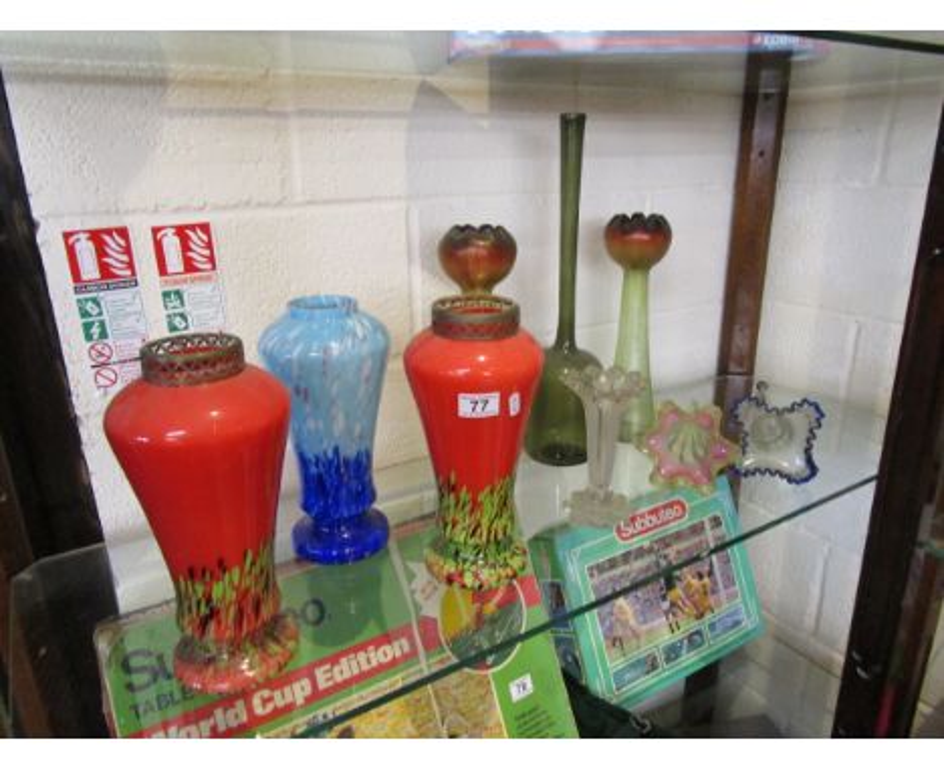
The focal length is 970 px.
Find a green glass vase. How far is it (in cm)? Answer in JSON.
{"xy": [561, 356], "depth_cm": 107.7}
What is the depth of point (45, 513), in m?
0.901
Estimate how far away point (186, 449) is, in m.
0.688
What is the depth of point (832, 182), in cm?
121.7
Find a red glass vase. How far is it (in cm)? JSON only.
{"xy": [210, 501], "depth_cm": 72.0}
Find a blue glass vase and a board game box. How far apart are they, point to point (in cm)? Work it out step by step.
Blue glass vase: pixel (331, 420), depth ≈ 87.0 cm
Board game box: pixel (358, 663), depth ≈ 83.2 cm
Offset in the image plane ≈ 20.9 cm
Depth offset = 87.0 - 83.2 = 3.8 cm
Total distance = √(offset in the image plane² + depth offset²) = √(20.9² + 3.8²) = 21.2 cm
